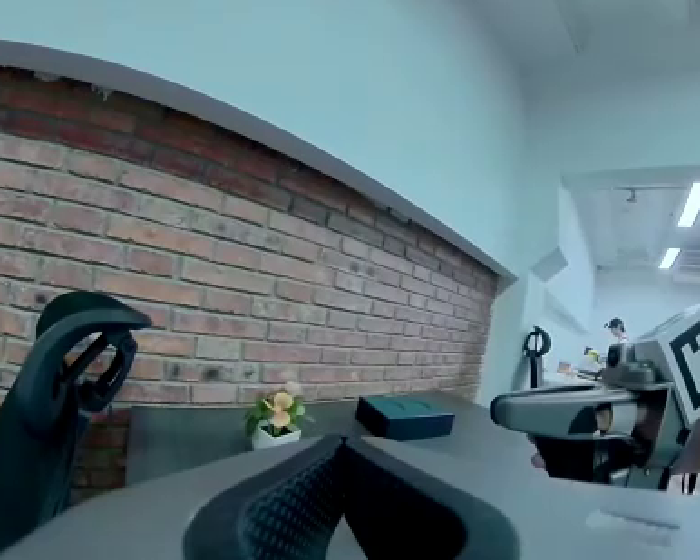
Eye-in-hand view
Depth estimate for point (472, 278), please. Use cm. It's 136.1 centimeters away.
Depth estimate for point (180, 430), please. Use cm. It's 44.6 centimeters away.
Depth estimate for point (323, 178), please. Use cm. It's 78.6 centimeters away.
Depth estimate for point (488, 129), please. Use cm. It's 120.7 centimeters away.
